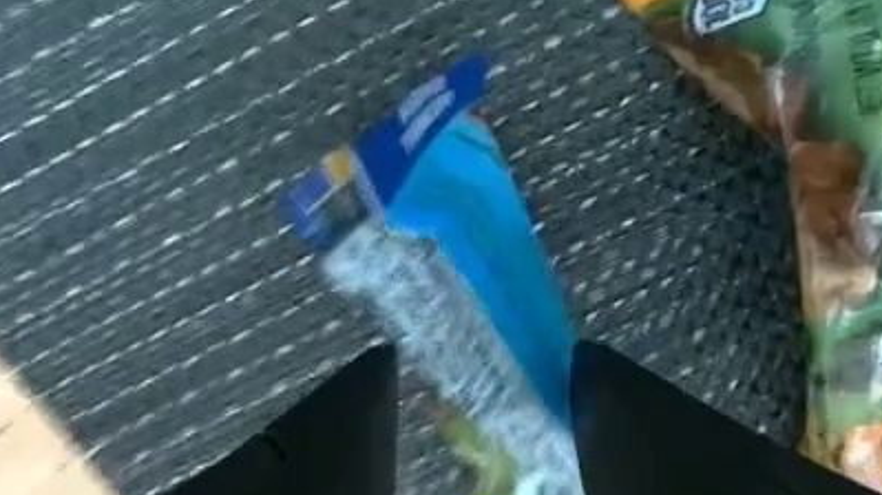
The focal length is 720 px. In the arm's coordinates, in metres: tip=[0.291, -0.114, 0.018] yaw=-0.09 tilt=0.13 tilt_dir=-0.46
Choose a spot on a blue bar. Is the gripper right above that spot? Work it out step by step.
Blue bar: at (454, 303)
Where the gripper would land: (491, 378)
Error right in the image ≈ -0.005 m
Error up in the image ≈ 0.013 m
Image right, in the arm's axes = (cos(yaw), sin(yaw)) = (cos(-0.09), sin(-0.09)) = (0.996, -0.090)
Image up, in the arm's axes = (-sin(yaw), cos(yaw)) = (0.090, 0.996)
Move = error right · image right + error up · image up = -0.005 · (0.996, -0.090) + 0.013 · (0.090, 0.996) = (-0.004, 0.013) m
Target = tip + move = (0.291, -0.114) + (-0.004, 0.013) = (0.287, -0.101) m
Length of the move = √((-0.004)² + 0.013²) = 0.014 m
Lined up (within 0.02 m)? 0.014 < 0.02, so yes
